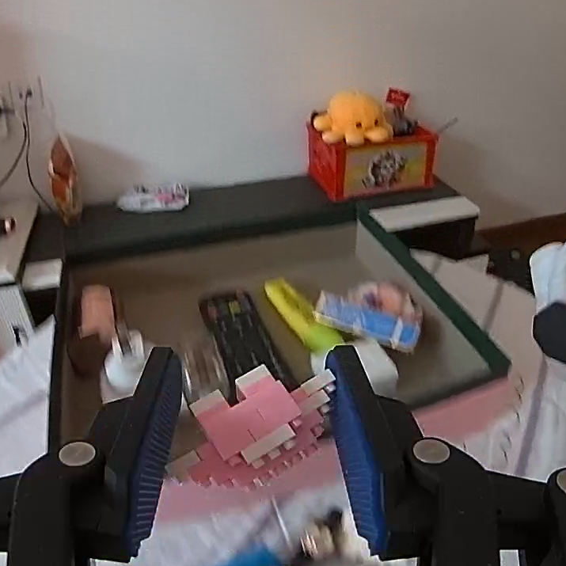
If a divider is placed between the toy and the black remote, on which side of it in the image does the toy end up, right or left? Right.
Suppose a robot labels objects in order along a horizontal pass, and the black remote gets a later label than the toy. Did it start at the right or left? Right.
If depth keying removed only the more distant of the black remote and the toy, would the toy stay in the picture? No.
